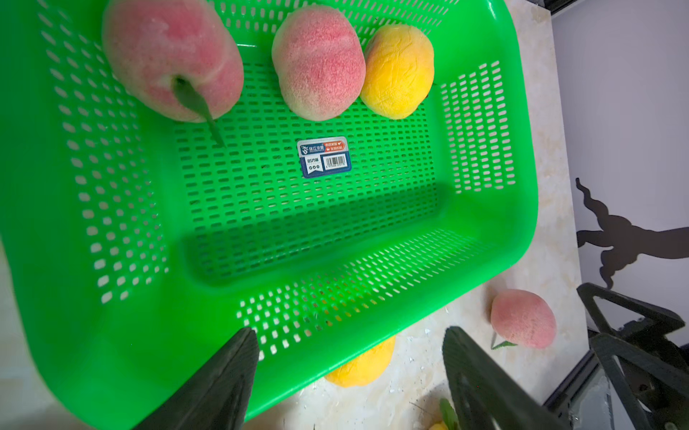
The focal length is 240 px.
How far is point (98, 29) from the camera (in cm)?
12.8
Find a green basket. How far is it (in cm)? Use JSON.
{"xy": [170, 240], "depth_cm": 17.2}
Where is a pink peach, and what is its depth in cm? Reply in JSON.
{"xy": [166, 39], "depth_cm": 12.4}
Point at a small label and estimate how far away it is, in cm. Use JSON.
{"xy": [324, 154], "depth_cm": 23.8}
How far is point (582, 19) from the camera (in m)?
0.52
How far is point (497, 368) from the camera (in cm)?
7.1
